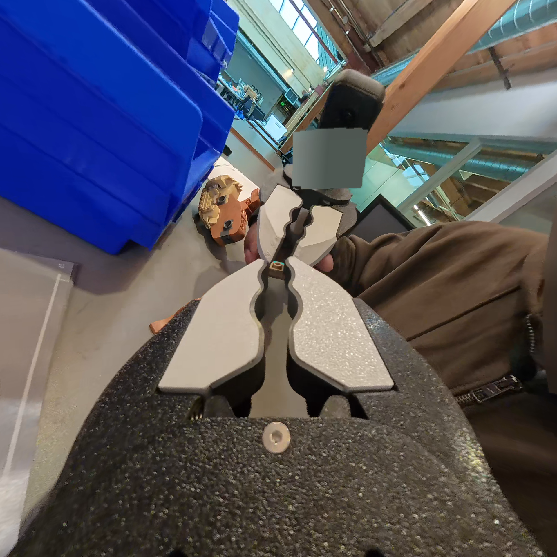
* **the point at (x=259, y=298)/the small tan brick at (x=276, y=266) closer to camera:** The point at (x=259, y=298).
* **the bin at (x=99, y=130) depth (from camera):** 0.129 metres.
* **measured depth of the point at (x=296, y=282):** 0.105 metres.
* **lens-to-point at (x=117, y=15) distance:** 0.239 metres.
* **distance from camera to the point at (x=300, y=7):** 4.783 metres.
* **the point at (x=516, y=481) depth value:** 0.162 metres.
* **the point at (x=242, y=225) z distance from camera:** 0.288 metres.
